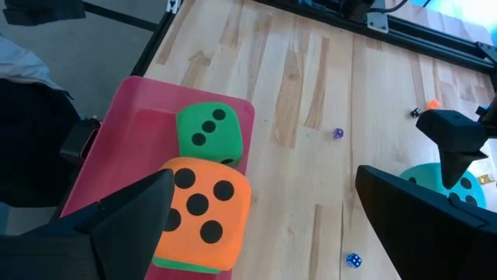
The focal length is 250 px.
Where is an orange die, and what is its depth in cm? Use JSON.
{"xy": [201, 210], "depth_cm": 19.5}
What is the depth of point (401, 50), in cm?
57.4
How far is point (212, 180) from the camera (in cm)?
20.6
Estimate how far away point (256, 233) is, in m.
0.35
